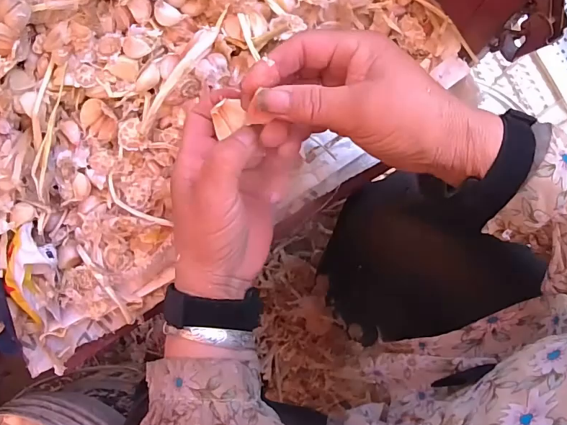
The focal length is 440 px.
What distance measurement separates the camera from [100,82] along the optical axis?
0.32 metres

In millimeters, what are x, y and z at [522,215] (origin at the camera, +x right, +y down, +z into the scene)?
(132, 2, 221)

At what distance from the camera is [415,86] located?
0.22 meters

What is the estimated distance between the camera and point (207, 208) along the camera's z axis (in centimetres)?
24.7

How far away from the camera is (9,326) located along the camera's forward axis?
0.31 meters

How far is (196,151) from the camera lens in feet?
0.90

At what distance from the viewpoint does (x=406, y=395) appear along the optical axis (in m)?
0.36

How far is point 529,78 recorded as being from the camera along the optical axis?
21.64 inches

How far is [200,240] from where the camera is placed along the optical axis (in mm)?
253

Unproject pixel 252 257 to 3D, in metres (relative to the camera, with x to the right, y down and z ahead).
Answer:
(-0.020, 0.029, 0.287)

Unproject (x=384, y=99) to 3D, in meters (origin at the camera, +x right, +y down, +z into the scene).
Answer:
(0.050, -0.058, 0.217)

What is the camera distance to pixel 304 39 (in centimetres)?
23.3
